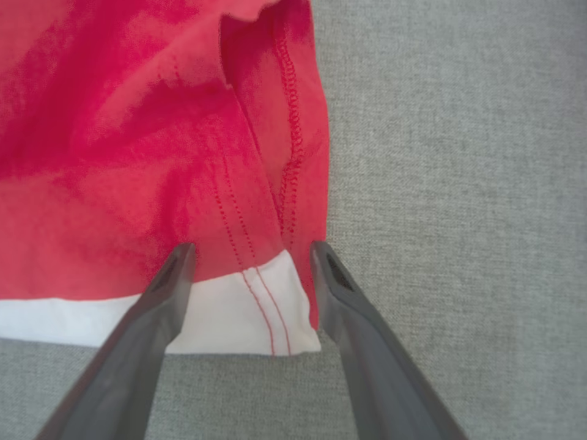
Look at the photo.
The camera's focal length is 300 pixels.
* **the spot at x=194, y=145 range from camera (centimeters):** 12
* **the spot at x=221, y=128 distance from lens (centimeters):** 12
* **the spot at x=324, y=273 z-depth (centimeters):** 9
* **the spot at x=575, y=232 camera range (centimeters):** 13
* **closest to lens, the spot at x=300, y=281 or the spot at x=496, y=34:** spot at x=300, y=281
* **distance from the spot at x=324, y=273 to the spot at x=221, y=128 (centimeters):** 7
